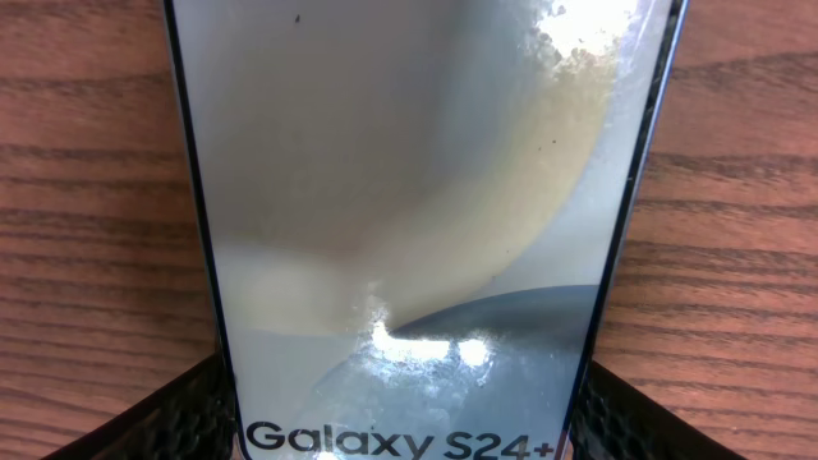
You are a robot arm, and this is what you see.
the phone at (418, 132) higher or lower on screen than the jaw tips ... higher
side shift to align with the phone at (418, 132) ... 0.2 cm right
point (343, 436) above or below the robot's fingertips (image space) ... below
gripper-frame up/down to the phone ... 5.8 cm up
